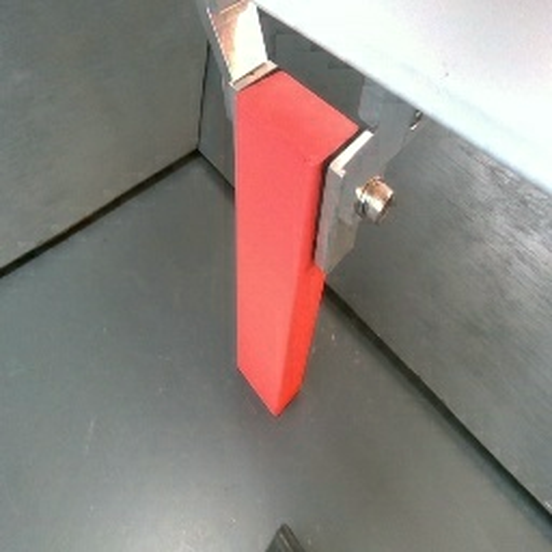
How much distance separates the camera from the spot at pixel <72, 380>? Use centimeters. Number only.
22.8
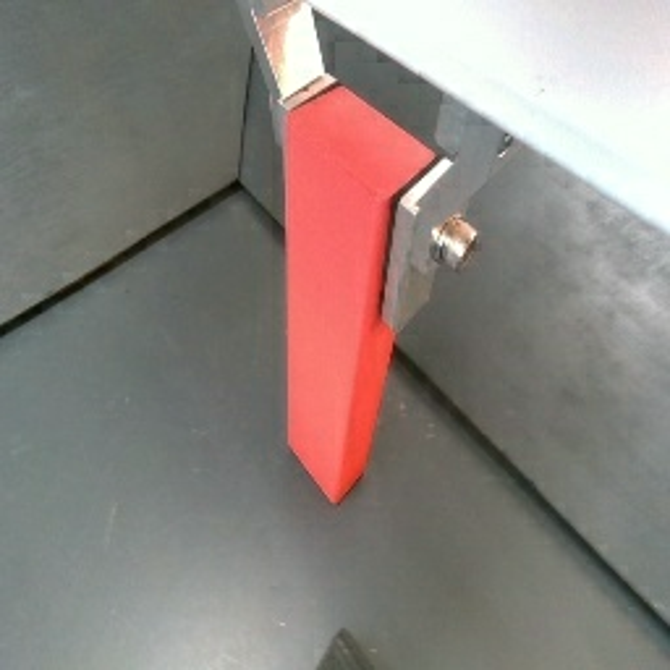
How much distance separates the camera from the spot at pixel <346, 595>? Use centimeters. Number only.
20.2
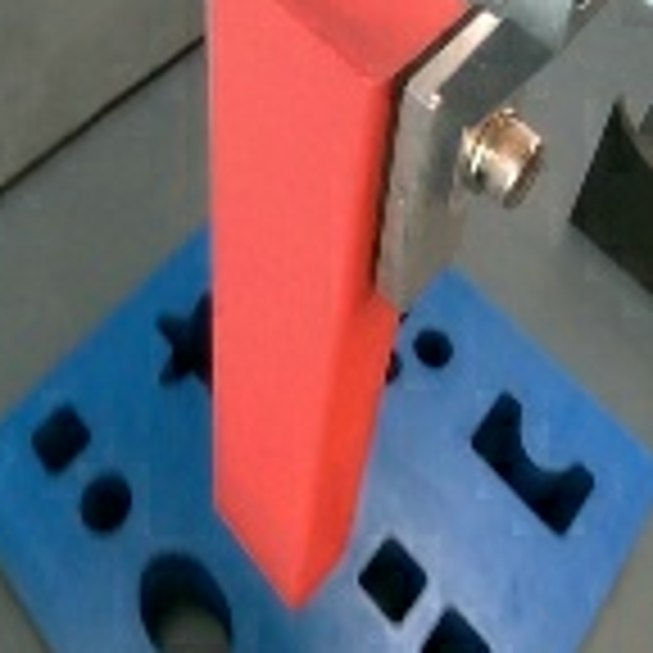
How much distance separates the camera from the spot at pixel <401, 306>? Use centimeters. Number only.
13.5
